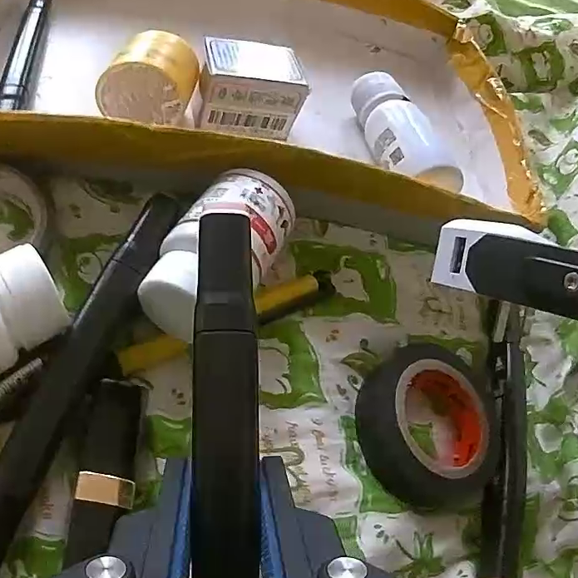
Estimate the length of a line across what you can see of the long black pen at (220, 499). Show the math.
Real size ≈ 1.4 cm
Edges: (191, 499), (259, 499)
Size in the image = 259 - 191 = 68 px
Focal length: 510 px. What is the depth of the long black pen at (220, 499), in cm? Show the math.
Depth = focal length × real size / size in the image = 510 × 1.4 / 68 = 10.5 cm
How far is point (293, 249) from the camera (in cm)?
20.6
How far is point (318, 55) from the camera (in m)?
0.280
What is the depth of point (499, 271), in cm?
13.4
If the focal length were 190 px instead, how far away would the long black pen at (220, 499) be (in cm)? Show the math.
Depth = focal length × real size / size in the image = 190 × 1.4 / 68 = 3.9 cm
